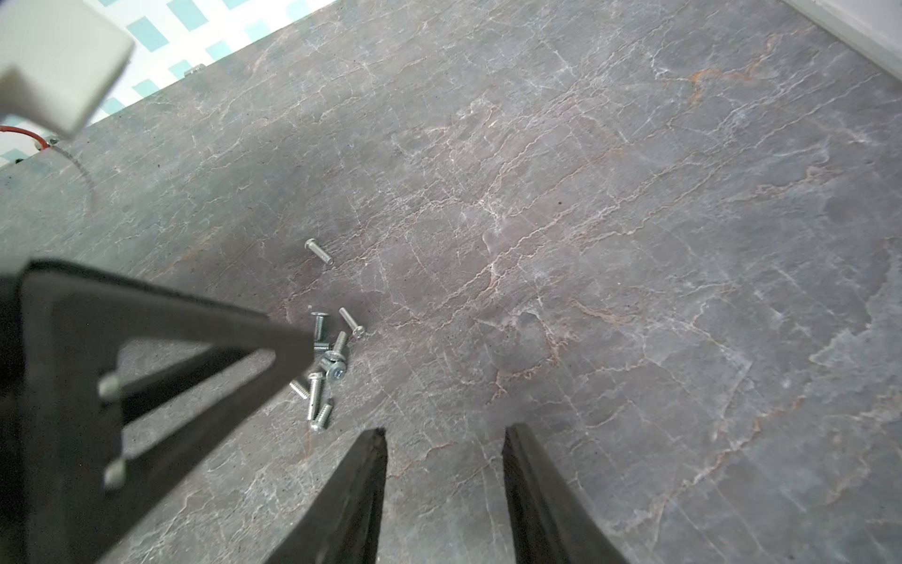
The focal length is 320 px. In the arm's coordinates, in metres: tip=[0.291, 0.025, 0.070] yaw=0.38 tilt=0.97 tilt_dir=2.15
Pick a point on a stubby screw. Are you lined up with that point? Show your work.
Stubby screw: pixel (317, 377)
Going straight down, the gripper lands at: (481, 453)
Gap right in the picture ≈ -0.092 m
Gap up in the picture ≈ 0.034 m
Picture right, in the arm's axes = (cos(yaw), sin(yaw)) = (cos(0.38), sin(0.38)) = (0.929, 0.371)
Picture up, in the arm's axes = (-sin(yaw), cos(yaw)) = (-0.371, 0.929)
Move = gap right × picture right + gap up × picture up = -0.092 × (0.929, 0.371) + 0.034 × (-0.371, 0.929) = (-0.098, -0.003) m
Goal = tip + move = (0.291, 0.025) + (-0.098, -0.003) = (0.193, 0.022) m
Length of the move = √((-0.098)² + (-0.003)²) = 0.098 m
Lined up (within 0.02 m)? 0.098 ≥ 0.02, so no
